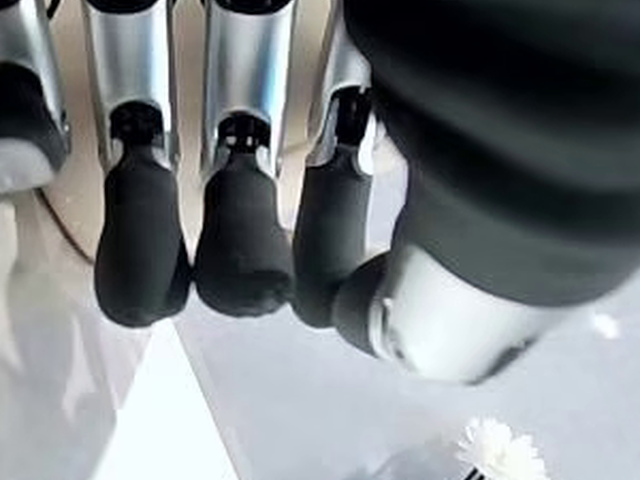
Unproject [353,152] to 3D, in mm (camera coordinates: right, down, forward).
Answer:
(7, -18, 142)

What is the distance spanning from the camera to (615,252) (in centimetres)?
7.4

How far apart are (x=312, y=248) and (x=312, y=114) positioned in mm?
32

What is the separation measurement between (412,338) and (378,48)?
0.052 meters

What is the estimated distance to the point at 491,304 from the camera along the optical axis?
0.091m

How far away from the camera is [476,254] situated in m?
0.083

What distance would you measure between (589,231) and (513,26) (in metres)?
0.023

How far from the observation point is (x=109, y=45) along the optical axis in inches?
4.72

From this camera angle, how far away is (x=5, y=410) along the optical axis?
0.112 meters

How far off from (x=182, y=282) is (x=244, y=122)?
0.113 ft

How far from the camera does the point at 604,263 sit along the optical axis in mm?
76

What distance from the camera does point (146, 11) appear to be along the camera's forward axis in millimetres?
116

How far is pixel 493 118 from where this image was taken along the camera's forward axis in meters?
0.066

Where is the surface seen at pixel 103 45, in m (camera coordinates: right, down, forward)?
(-0.041, -0.037, 0.120)

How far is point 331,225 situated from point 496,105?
2.91 inches

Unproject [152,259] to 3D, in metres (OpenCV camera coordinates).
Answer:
(-0.031, 0.004, 0.121)

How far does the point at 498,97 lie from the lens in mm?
64

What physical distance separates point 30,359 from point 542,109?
0.106 metres
